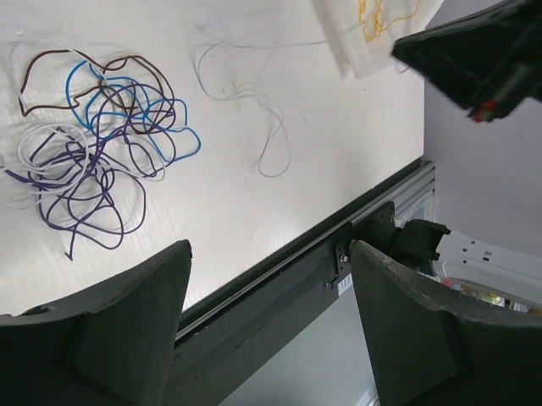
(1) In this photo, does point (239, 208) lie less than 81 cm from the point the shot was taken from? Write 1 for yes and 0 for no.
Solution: 1
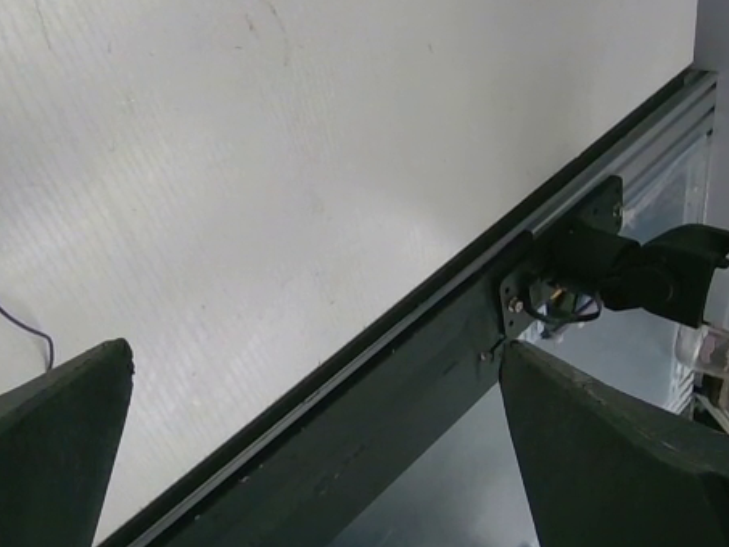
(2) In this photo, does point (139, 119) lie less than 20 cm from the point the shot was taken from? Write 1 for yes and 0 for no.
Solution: 0
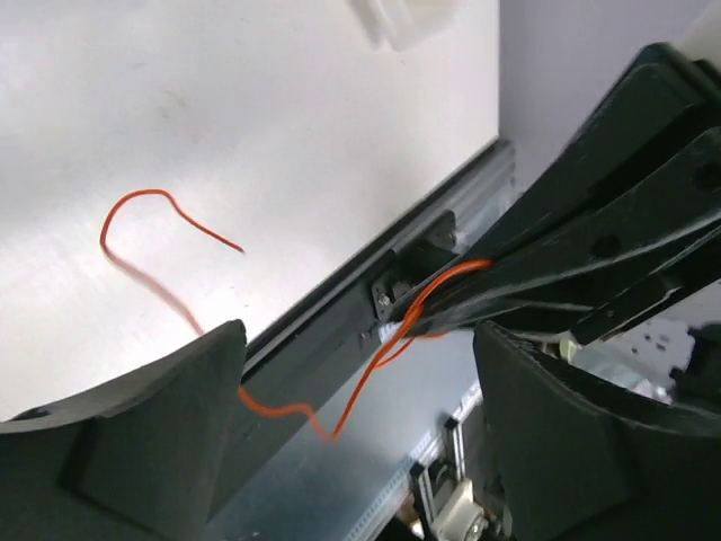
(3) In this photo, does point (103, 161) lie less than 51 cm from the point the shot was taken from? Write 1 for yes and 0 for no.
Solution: 1
